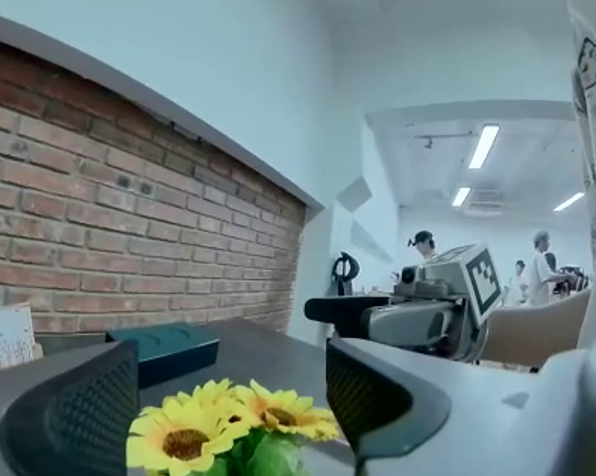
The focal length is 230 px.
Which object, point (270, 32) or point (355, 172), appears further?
point (355, 172)

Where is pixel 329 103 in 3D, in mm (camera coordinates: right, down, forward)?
(257, -927, 1510)

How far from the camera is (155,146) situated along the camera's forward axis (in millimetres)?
569

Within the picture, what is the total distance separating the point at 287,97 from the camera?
995mm

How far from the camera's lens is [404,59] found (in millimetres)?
1432

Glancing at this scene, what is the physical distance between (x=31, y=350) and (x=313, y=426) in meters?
0.47

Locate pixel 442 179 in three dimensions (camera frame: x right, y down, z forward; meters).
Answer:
(2.824, -1.091, 4.285)

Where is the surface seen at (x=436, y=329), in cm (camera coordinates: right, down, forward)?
(11.1, 7.0, 17.2)

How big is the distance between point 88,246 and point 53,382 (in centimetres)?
60.4

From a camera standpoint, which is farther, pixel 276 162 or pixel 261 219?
pixel 261 219

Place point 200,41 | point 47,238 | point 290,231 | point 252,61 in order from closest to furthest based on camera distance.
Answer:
point 47,238 < point 200,41 < point 252,61 < point 290,231

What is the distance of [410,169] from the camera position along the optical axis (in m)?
4.08

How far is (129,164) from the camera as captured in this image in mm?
504

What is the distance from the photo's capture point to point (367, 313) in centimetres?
15.8

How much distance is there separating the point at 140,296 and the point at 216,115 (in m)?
0.60

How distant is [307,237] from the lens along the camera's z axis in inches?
57.90

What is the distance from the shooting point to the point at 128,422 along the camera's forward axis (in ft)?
0.18

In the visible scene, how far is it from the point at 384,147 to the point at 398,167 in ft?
2.48

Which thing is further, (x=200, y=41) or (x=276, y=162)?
(x=276, y=162)

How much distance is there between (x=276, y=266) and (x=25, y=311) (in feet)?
3.60

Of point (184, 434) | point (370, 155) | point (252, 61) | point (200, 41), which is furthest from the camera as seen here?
point (370, 155)

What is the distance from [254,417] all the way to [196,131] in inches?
28.99

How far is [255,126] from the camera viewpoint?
0.80 metres
